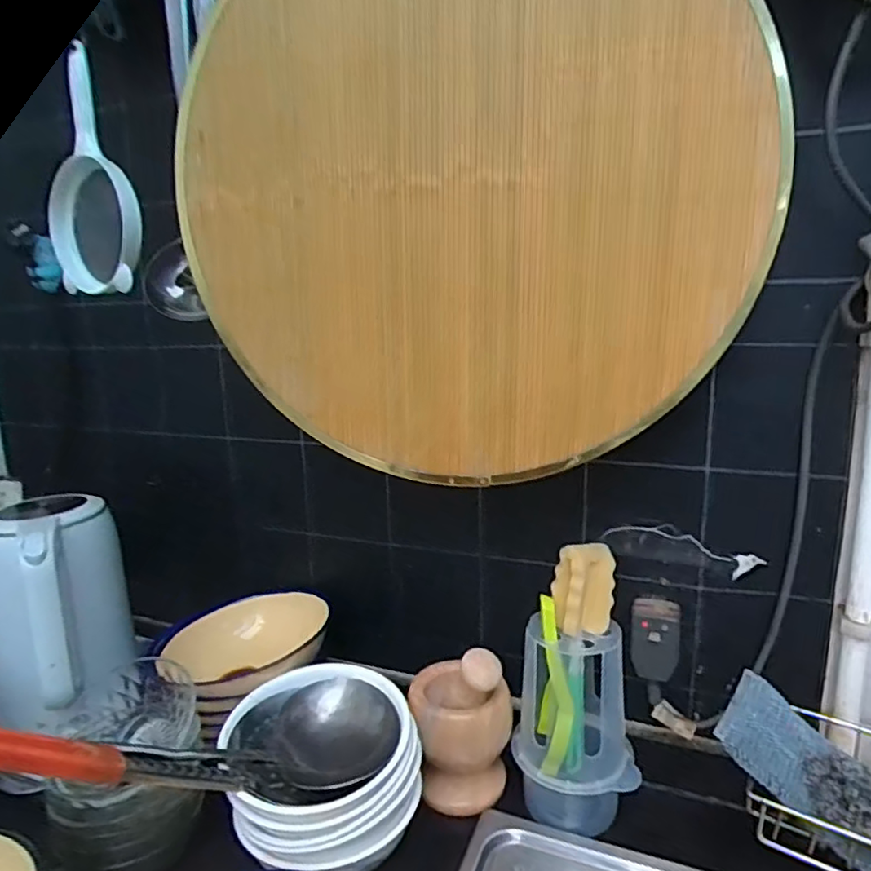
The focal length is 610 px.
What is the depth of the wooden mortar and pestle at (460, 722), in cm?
60.9
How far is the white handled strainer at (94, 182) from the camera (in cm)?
57.4
